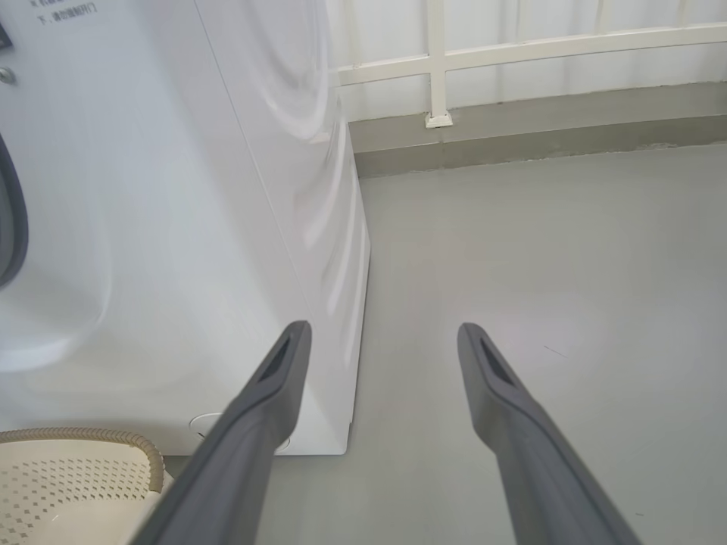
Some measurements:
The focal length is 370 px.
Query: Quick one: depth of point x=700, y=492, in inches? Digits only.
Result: 13.9
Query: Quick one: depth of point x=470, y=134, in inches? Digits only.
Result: 39.3
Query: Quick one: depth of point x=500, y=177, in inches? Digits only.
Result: 37.8
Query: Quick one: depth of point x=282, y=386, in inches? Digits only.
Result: 3.2
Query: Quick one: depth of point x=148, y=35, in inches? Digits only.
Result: 6.8
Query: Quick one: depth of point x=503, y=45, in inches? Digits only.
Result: 38.5
